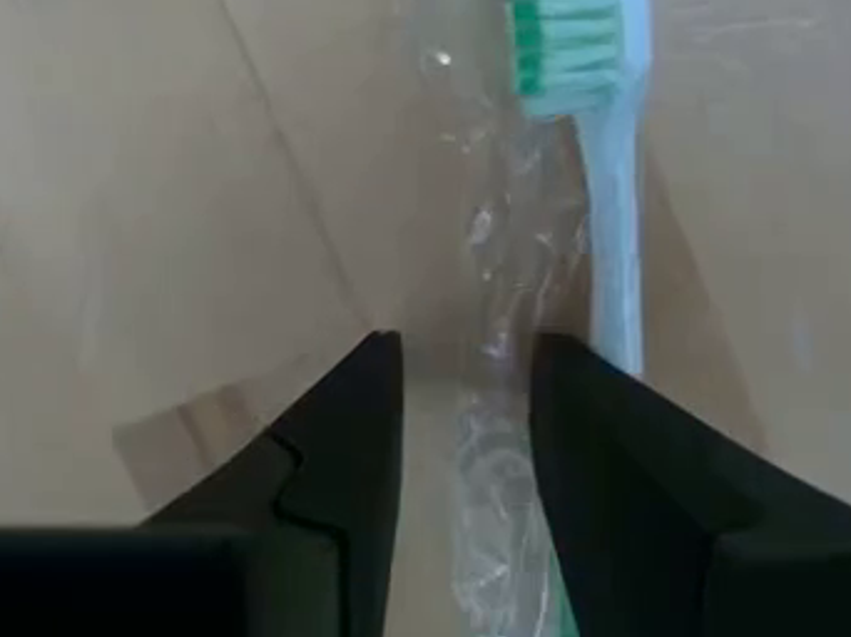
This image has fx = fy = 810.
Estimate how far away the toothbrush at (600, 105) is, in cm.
9.7
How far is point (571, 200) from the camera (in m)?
0.101
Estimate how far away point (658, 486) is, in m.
0.065
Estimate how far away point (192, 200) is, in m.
0.111
